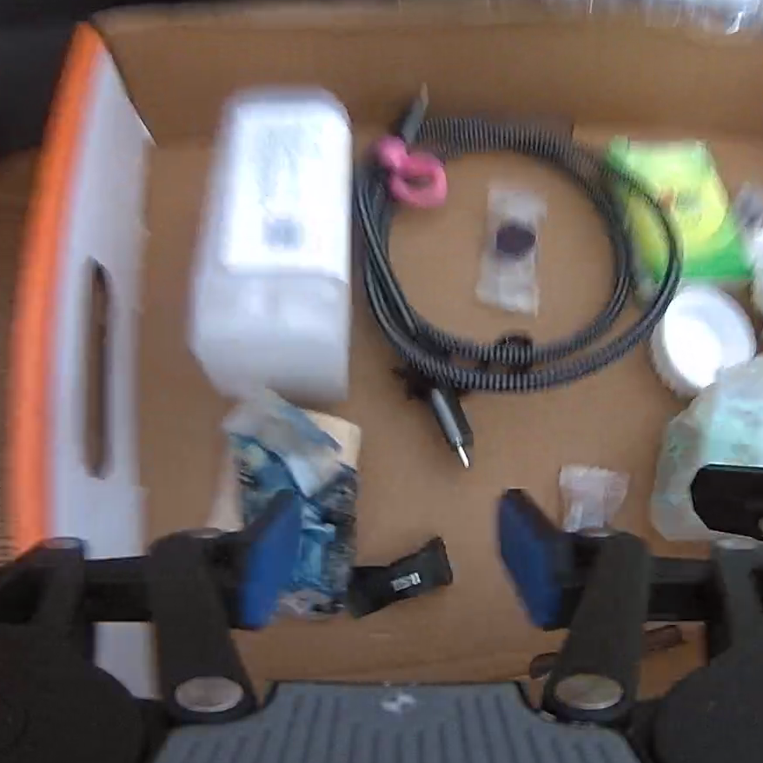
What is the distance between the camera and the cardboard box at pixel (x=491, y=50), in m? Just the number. 0.227
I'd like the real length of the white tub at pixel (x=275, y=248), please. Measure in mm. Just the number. 93
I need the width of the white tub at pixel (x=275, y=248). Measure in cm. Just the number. 4.3
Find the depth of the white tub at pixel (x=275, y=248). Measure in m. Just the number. 0.169
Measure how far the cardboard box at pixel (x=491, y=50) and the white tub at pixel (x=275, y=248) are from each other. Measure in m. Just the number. 0.124
